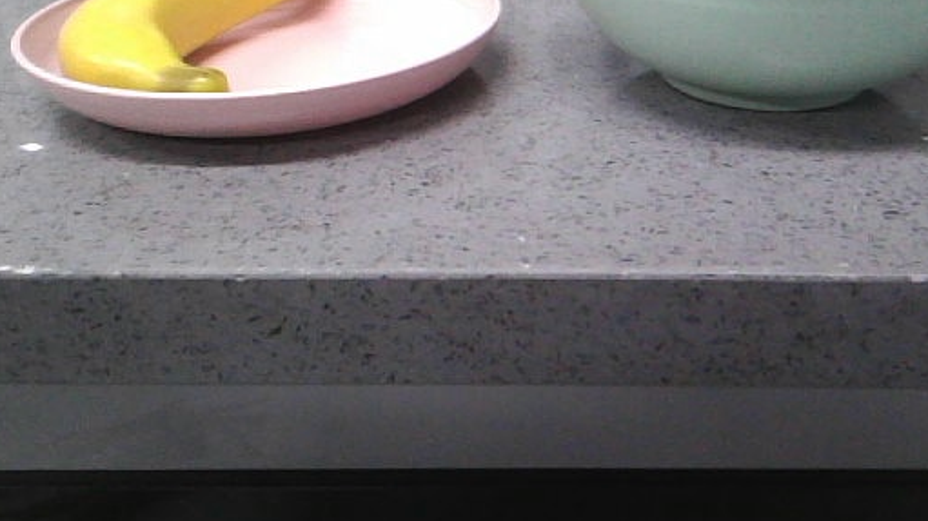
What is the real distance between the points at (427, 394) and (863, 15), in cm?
18.8
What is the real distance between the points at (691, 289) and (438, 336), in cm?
7.4
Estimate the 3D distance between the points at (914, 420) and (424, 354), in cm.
16.4
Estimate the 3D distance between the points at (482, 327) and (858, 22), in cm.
15.6
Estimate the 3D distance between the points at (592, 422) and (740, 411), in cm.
4.9
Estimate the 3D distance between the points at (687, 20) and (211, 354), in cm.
18.5
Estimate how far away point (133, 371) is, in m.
0.264
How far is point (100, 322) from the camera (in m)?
0.258
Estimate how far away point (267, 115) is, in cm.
30.2
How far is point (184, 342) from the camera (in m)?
0.260
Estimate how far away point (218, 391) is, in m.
0.291
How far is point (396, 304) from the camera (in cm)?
25.4
